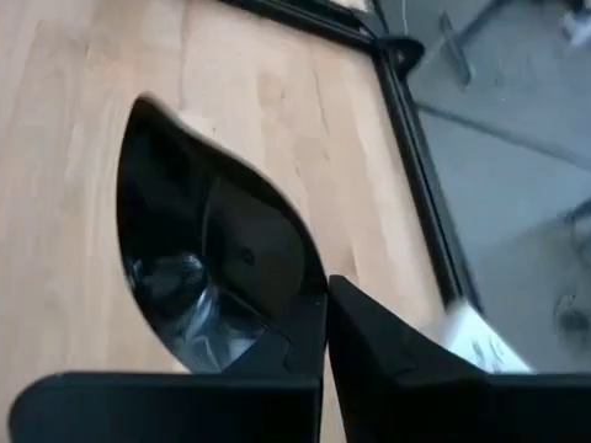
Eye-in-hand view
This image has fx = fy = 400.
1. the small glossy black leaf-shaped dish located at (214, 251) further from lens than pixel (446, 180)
nope
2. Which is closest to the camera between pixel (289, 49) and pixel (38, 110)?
pixel (38, 110)
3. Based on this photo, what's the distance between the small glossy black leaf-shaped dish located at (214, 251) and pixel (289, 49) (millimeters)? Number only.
488
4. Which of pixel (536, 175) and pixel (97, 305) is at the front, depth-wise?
pixel (97, 305)
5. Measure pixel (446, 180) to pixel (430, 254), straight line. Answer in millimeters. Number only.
1765
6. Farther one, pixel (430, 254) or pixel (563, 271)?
pixel (563, 271)
